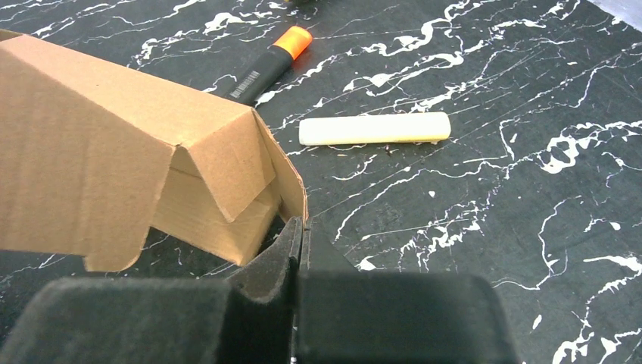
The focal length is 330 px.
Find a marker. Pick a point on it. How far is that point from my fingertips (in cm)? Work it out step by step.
Where the fingertips would meet: at (304, 224), depth ≈ 14.9 cm
Marker: at (277, 58), depth ≈ 29.9 cm
Forward = object depth − fingertip depth = 29.9 − 14.9 = 15.0 cm
Right of the fingertips ≈ -3.2 cm
Down from the fingertips ≈ -13.3 cm
Distance = √(forward² + right² + down²) = √(15.0² + (-3.2)² + (-13.3)²) = 20.3 cm
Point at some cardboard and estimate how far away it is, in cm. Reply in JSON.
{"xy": [135, 153], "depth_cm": 10.8}
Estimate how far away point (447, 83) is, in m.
0.30
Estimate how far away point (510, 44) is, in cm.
31.9
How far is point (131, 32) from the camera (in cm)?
35.1
